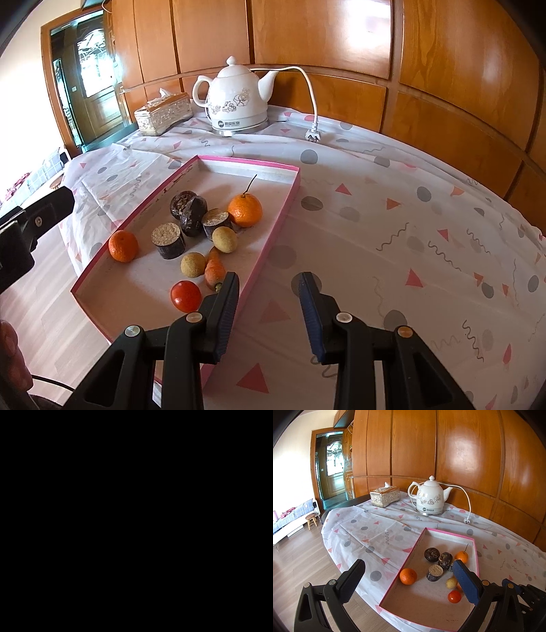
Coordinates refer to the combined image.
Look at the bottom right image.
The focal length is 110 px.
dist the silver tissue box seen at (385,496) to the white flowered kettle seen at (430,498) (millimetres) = 264
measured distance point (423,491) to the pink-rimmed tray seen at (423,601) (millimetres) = 444
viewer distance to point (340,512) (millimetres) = 517
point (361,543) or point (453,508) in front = point (361,543)
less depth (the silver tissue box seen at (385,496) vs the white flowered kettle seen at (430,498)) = white flowered kettle
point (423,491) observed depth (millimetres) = 474
